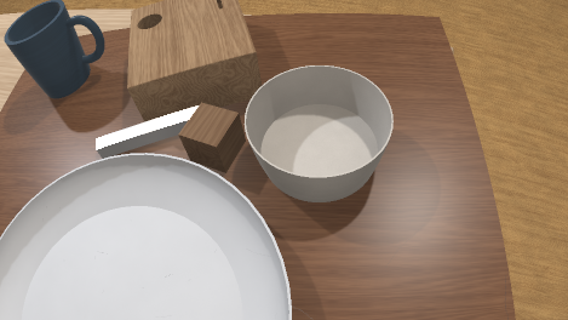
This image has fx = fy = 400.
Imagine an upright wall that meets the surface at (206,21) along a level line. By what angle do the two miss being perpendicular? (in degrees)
about 0°
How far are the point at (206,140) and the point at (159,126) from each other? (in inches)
about 3 inches
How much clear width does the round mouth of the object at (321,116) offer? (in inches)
about 4 inches
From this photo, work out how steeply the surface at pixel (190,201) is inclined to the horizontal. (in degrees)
about 26°
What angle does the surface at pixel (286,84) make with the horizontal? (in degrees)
about 83°
